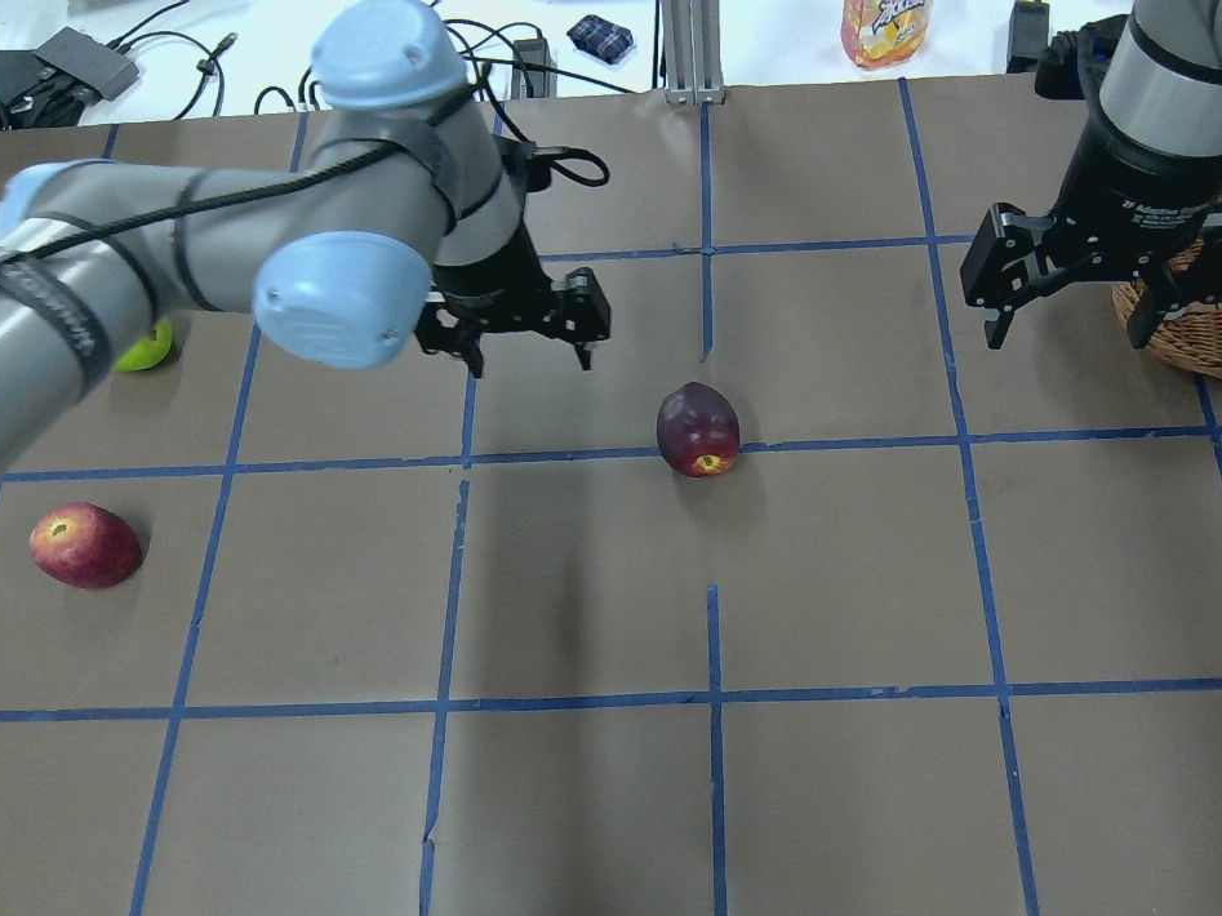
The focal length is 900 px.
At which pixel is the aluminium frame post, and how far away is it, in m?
(691, 29), 0.973 m
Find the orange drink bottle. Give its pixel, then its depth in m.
(875, 34), 1.147 m
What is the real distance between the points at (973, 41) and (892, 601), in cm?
81.2
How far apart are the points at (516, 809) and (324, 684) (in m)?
0.209
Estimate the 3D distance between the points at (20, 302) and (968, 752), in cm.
70.9
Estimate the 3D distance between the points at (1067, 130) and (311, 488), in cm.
91.2
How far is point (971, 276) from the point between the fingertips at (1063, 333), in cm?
8.9
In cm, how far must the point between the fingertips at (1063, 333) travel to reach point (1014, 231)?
11.9
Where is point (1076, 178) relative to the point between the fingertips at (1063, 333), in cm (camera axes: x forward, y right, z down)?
-11.6, -4.1, -6.4
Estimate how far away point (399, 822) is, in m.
0.759
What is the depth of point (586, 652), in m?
0.805
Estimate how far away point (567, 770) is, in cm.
76.8
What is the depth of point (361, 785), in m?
0.771
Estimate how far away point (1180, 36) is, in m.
0.380
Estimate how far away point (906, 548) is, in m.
0.832
